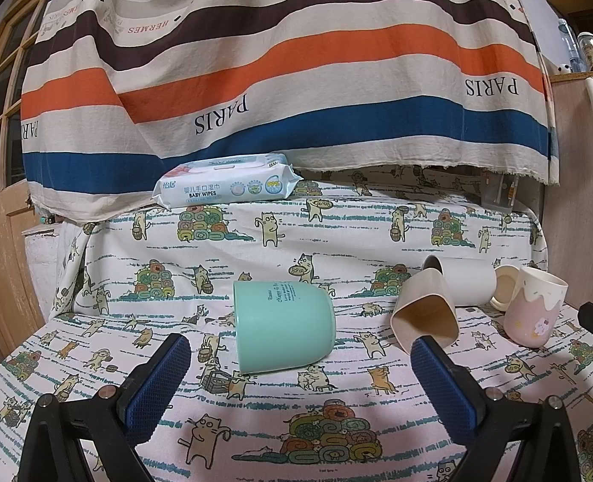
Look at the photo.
Q1. How far apart, point to point, are the spot at (220,175) and the teal cup at (285,327)?
[A] 132 mm [B] 235 mm
A1. B

Q2. Which of the two, the teal cup at (285,327) or the hanging striped cloth at (283,73), is further from the camera?
[A] the teal cup [B] the hanging striped cloth
A2. B

Q3. Depth of the spot at (174,213) from the viewer?
[A] 1027 mm [B] 601 mm [C] 352 mm [D] 1755 mm
A3. C

Q4. How far off is the spot at (396,184) from whoever took this picture?
[A] 234 mm [B] 1122 mm [C] 107 mm [D] 512 mm
A4. D

Q5. For the log: distance between the hanging striped cloth at (283,73) and the spot at (142,101)?
[A] 112 mm [B] 238 mm
A5. B

